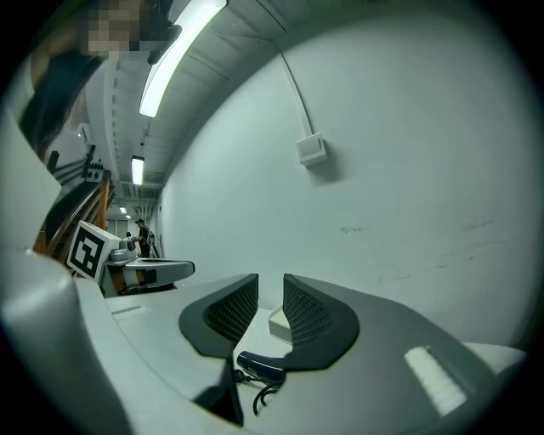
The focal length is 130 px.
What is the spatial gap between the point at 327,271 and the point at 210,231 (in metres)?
0.752

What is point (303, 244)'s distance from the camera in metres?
0.420

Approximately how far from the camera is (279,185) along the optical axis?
19.16 inches

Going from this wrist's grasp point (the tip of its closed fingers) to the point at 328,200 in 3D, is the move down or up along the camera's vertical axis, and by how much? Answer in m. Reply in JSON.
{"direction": "up", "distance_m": 0.093}

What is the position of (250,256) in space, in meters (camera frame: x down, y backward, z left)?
(0.200, -0.572, 0.102)

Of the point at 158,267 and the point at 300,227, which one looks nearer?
the point at 158,267

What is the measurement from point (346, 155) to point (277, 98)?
463 millimetres

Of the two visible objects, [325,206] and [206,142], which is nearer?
[325,206]

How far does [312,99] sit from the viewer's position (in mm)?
395

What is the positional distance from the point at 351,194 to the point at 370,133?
0.197 meters

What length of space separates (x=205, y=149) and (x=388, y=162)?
3.902 ft

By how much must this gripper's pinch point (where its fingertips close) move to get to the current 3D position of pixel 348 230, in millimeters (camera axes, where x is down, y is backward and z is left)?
(-2, -229, -224)

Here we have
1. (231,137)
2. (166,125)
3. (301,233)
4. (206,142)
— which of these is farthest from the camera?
(166,125)

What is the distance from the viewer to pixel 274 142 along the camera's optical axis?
50.3cm

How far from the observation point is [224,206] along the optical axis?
712 mm

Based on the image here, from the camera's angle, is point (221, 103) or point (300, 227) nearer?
point (300, 227)

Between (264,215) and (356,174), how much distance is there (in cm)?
36.1

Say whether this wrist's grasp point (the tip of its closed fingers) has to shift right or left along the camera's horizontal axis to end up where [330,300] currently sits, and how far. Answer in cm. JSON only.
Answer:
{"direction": "right", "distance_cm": 4.0}

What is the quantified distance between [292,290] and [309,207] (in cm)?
34.6

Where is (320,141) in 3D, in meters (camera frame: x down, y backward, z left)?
(-0.217, -0.345, -0.146)

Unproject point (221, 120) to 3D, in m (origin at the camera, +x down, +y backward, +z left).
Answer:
(-0.713, -0.820, 0.390)

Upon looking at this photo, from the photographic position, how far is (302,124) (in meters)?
0.426

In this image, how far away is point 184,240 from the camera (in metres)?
1.211

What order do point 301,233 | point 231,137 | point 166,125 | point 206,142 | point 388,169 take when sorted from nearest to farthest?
point 388,169
point 301,233
point 231,137
point 206,142
point 166,125

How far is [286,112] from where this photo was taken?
467 mm

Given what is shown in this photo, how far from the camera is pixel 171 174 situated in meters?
1.841

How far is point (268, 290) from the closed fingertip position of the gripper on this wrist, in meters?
0.485
